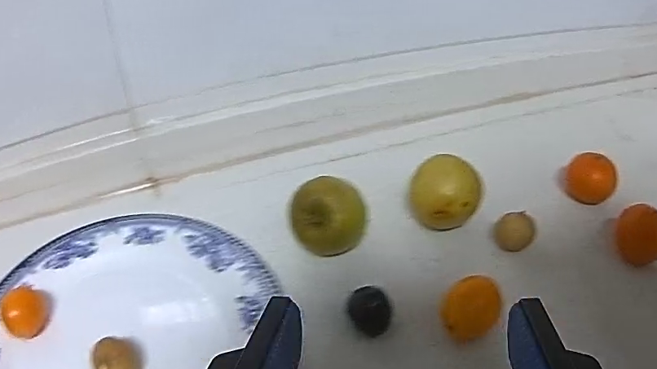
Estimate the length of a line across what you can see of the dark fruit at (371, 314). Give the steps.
Real span ~ 2.8 cm
Edges: (357, 289), (383, 334)
Span in the image = sqrt((383 - 357)**2 + (334 - 289)**2) = 52 px
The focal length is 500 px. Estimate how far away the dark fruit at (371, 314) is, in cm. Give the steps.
Depth = focal length * real span / span in the image = 500 * 2.8 / 52 = 26.9 cm
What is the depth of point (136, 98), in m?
0.334
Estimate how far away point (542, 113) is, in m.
0.464
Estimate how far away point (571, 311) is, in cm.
28.1
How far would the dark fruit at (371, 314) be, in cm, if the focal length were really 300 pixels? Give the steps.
Depth = focal length * real span / span in the image = 300 * 2.8 / 52 = 16.2 cm
